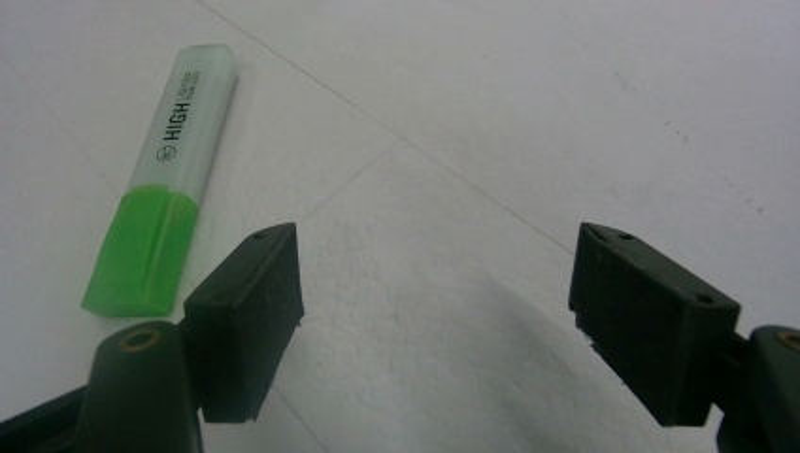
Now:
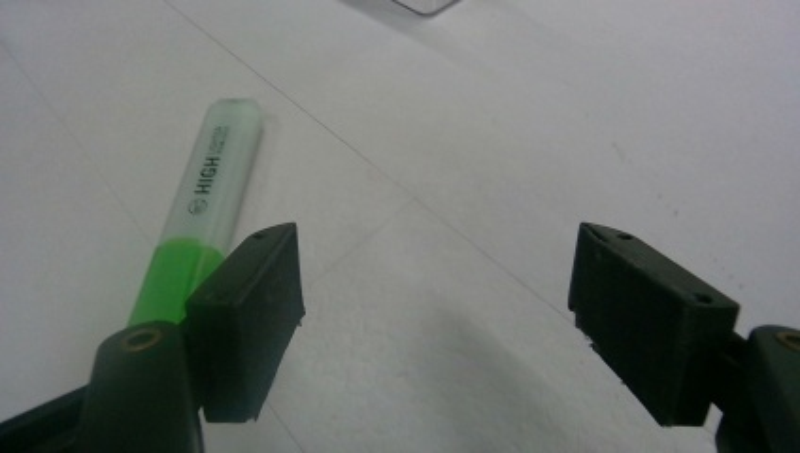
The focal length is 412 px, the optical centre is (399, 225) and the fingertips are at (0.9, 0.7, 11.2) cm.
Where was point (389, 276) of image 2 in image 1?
[376, 217]
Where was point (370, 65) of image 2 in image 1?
[351, 8]
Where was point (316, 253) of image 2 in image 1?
[296, 198]
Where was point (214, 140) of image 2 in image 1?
[183, 86]
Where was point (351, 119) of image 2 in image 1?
[332, 63]
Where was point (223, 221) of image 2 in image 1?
[195, 169]
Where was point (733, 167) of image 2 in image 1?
[746, 89]
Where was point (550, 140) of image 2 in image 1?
[546, 73]
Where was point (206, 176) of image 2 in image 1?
[175, 122]
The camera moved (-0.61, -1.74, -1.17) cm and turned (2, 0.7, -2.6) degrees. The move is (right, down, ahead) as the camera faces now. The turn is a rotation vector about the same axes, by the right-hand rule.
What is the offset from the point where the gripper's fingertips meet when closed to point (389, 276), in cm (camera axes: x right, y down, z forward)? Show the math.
In image 1: (376, 217)
Lens distortion: small
Without the rotation = (376, 217) rotated by (-2, -0.7, 2.6) degrees = (371, 230)
Shift in y = 230 - 276 = -46 px
Pixels from centre = 230 - 225 = 5 px
Depth = (focal length * move down - pixels from centre * move ahead) / shift = (412 * (-1.74) - 5 * (-1.17)) / (-46) = (-716.88 - (-5.85)) / (-46) = -711.03 / (-46) = 15.5 cm
Right of the camera = (x - centre x) * depth / focal length = (389 - 399) * 15.5 / 412 = -0.4 cm
Down from the camera = (y - centre y) * depth / focal length = (276 - 225) * 15.5 / 412 = 1.9 cm
From the fingertips = (right, down, depth) - fingertips = (-0.4, 1.9, 15.5) - (0.9, 0.7, 11.2) = (-1.3, 1.2, 4.3) cm
Would closing now pinch that exact spot? no
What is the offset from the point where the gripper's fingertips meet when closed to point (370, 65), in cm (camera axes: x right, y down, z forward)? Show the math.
In image 1: (351, 8)
Lens distortion: small
Without the rotation = (351, 8) rotated by (-2, -0.7, 2.6) degrees = (356, 24)
Shift in y = 24 - 65 = -41 px
Pixels from centre = 24 - 225 = -201 px
Depth = (focal length * move down - pixels from centre * move ahead) / shift = (412 * (-1.74) - (-201) * (-1.17)) / (-41) = (-716.88 - 235.17) / (-41) = -952.05 / (-41) = 23.2 cm
Right of the camera = (x - centre x) * depth / focal length = (370 - 399) * 23.2 / 412 = -1.6 cm
Down from the camera = (y - centre y) * depth / focal length = (65 - 225) * 23.2 / 412 = -9.0 cm
From the fingertips = (right, down, depth) - fingertips = (-1.6, -9.0, 23.2) - (0.9, 0.7, 11.2) = (-2.5, -9.7, 12.0) cm
Would closing now pinch that exact spot? no
